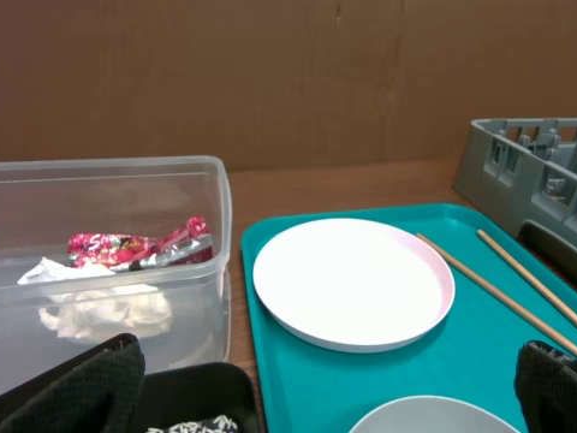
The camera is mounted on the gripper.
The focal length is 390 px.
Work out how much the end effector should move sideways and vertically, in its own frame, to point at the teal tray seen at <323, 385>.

It's 0.2 in to the left and 6.3 in down.

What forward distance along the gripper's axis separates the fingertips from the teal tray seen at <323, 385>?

Close to 5.1 in.

